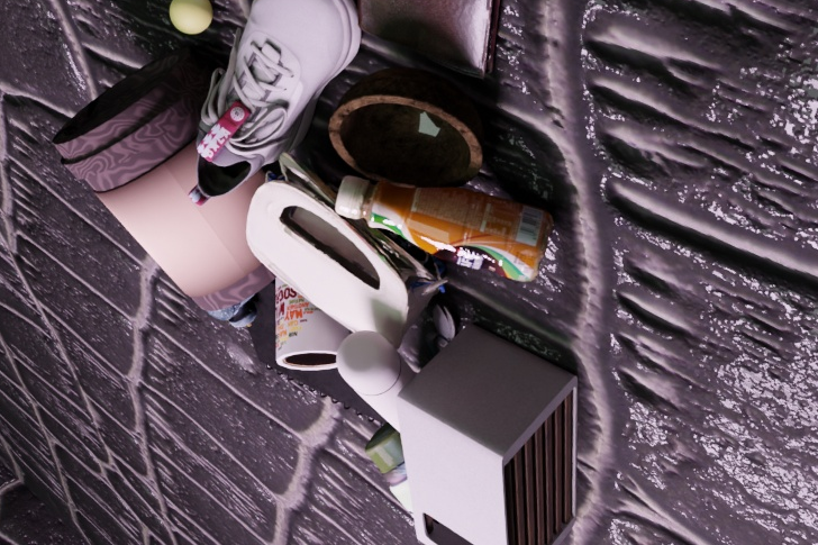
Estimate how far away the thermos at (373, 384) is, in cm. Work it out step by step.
Edge pixels: (336, 358), (400, 423)
Real span across the line of sight ≈ 8.6 cm
Span in the image = √((400 - 336)² + (423 - 358)²) = 91 px
Focal length ≈ 1030 px
Depth = focal length · real span / span in the image = 1030 · 8.6 / 91 = 97.3 cm
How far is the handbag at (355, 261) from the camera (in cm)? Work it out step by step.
Edge pixels: (253, 194), (416, 318)
Real span across the line of sight ≈ 18.5 cm
Span in the image = √((416 - 253)² + (318 - 194)²) = 205 px
Depth = focal length · real span / span in the image = 1030 · 18.5 / 205 = 93.0 cm
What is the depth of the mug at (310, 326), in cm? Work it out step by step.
Edge pixels: (283, 282), (284, 367)
Real span across the line of sight ≈ 8.8 cm
Span in the image = √((284 - 283)² + (367 - 282)²) = 85 px
Depth = focal length · real span / span in the image = 1030 · 8.8 / 85 = 106.6 cm
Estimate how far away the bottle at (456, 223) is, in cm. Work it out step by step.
Edge pixels: (337, 191), (545, 252)
Real span across the line of sight ≈ 17.1 cm
Span in the image = √((545 - 337)² + (252 - 191)²) = 217 px
Depth = focal length · real span / span in the image = 1030 · 17.1 / 217 = 81.2 cm
